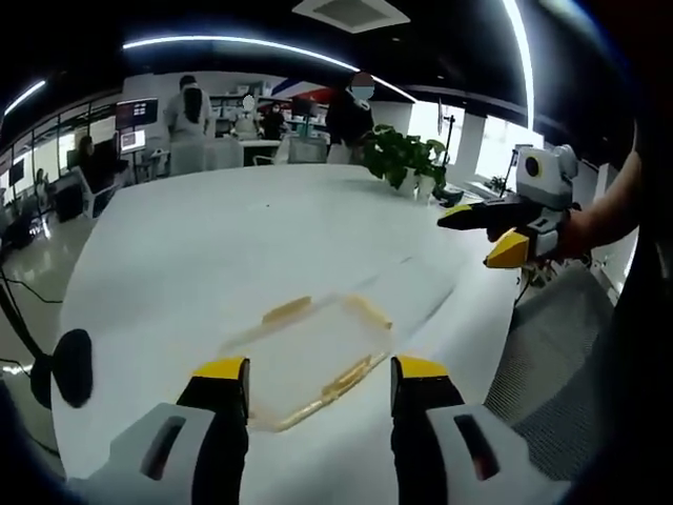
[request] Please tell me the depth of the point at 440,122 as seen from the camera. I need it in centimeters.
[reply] 178.1 centimeters
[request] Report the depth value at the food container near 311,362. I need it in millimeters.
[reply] 206 millimeters
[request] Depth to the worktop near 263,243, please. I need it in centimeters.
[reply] 39.6 centimeters
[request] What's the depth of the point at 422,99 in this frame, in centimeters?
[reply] 486.5 centimeters
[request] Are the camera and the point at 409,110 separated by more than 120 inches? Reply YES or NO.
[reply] YES
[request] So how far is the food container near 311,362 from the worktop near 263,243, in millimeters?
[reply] 251 millimeters
